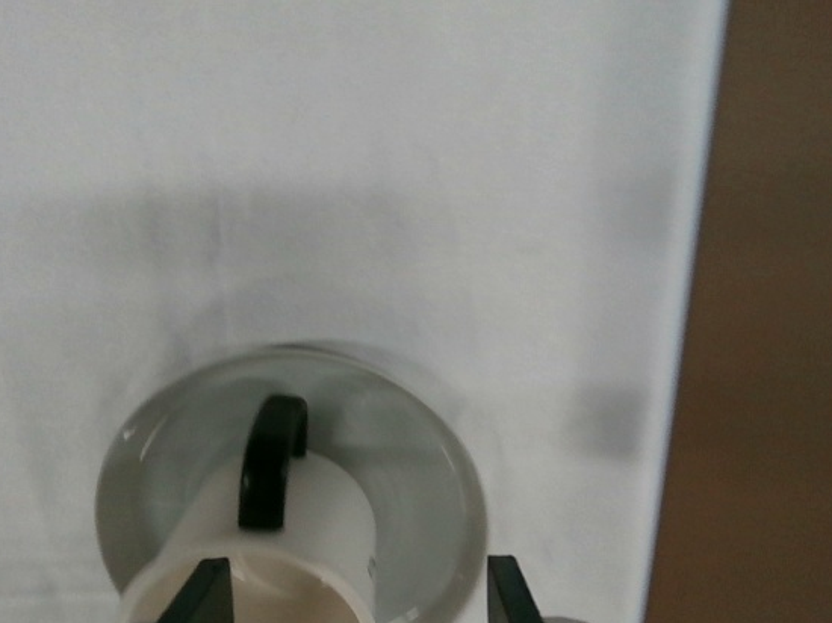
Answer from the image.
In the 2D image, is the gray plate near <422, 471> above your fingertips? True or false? True.
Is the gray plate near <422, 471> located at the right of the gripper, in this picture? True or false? True.
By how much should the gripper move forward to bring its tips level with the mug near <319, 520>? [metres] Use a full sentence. Ignoring sideways offset, the mug near <319, 520> is ahead of the fingertips along the gripper's axis by 0.068 m.
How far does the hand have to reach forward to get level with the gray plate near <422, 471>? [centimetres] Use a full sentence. The approach-axis offset between the TCP and the gray plate near <422, 471> is 10.7 cm.
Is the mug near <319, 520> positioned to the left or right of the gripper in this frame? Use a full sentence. Relative to the gripper, the mug near <319, 520> is on the left.
